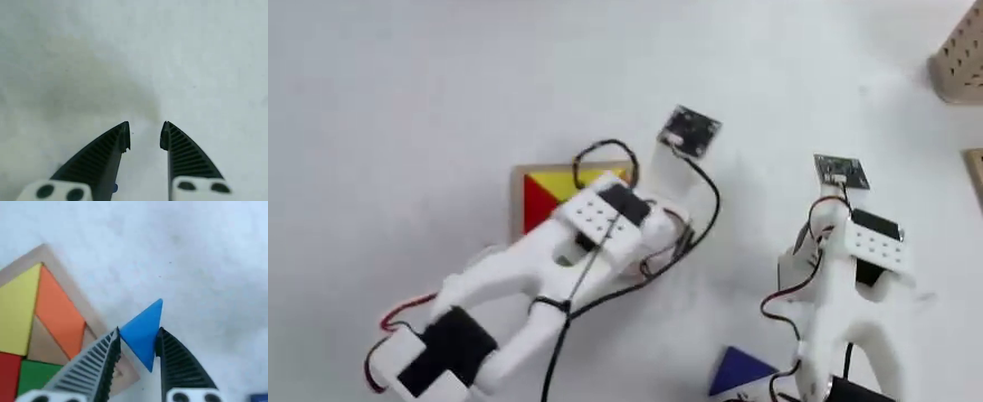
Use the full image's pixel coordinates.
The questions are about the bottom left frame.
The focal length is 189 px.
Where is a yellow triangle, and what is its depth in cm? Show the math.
Pixel: (16, 310)
Opposite edges: (8, 352), (21, 274)
Apparent size = sqrt((21 - 8)^2 + (352 - 274)^2) = 79 px
Physical size: about 5.6 cm
Depth = focal length * physical size / apparent size = 189 * 5.6 / 79 = 13.4 cm
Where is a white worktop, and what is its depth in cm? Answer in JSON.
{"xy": [201, 251], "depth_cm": 15.0}
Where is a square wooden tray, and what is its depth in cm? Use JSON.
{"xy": [65, 285], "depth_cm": 13.6}
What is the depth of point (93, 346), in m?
0.104
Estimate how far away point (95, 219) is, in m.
0.143
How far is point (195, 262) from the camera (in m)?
0.150
